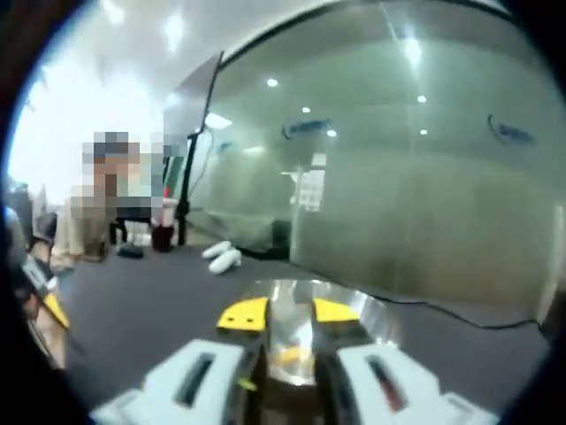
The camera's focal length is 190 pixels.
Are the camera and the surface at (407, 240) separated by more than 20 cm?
yep
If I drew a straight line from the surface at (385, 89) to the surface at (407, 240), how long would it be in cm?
That's roughly 51.8 cm.
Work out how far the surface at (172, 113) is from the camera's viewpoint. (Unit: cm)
Depth: 73.7 cm.
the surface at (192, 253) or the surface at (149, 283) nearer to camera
The surface at (149, 283) is closer.
